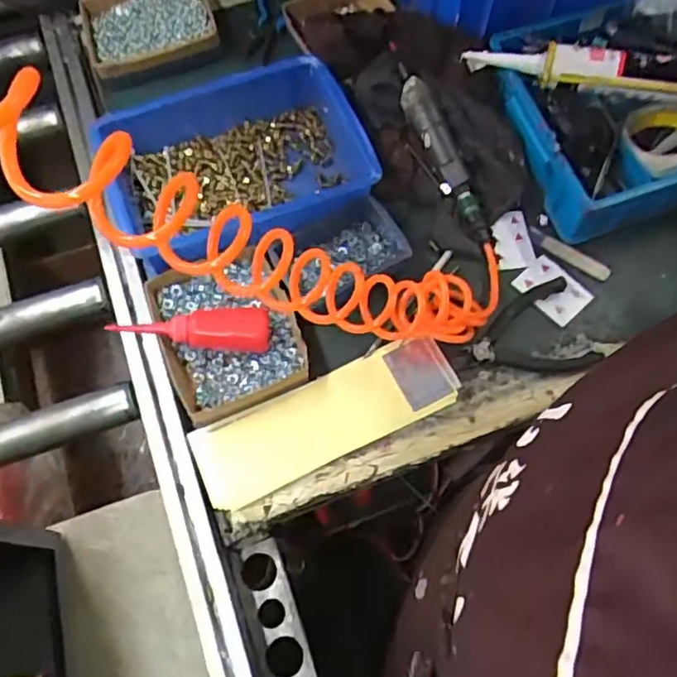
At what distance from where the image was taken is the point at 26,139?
3.018 feet

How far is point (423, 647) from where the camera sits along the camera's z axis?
44.4cm

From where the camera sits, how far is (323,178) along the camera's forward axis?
30.98 inches

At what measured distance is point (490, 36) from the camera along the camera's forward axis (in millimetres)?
737

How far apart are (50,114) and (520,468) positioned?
2.913 ft

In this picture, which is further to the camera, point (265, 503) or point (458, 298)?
point (458, 298)

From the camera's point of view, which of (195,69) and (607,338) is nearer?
(607,338)

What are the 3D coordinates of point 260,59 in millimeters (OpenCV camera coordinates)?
(-109, -390, 878)

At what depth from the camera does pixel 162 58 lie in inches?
32.55

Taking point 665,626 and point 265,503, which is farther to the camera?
point 265,503

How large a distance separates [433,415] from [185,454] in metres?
0.276

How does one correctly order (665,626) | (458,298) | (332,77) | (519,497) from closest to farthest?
(665,626), (519,497), (458,298), (332,77)

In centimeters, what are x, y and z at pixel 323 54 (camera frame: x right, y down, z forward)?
(-1.9, -35.1, 77.6)

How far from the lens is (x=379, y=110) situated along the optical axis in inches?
30.66

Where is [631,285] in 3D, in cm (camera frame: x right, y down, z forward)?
(34.2, -6.2, 73.3)

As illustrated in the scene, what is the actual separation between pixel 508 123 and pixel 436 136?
0.440 ft

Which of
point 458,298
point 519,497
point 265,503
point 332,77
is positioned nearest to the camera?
point 519,497

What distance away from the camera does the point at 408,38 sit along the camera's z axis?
767 mm

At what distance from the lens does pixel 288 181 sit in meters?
0.786

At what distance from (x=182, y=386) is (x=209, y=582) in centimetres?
20.5

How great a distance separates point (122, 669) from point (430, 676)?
1.113 feet

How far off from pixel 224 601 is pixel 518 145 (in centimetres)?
61.3

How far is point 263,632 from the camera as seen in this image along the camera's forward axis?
669 millimetres
